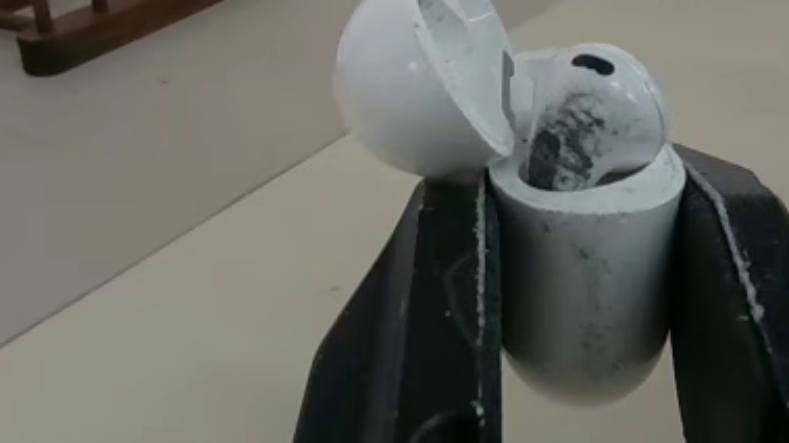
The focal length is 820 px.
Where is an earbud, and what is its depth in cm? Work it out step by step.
Position in the image: (598, 111)
Edges: (531, 118), (665, 118)
Span in the image = 665 - 531 = 134 px
True span ≈ 1.4 cm
Depth = focal length · true span / span in the image = 820 · 1.4 / 134 = 8.6 cm
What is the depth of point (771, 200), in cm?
7.9
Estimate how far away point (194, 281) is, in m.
0.26
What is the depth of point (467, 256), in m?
0.07
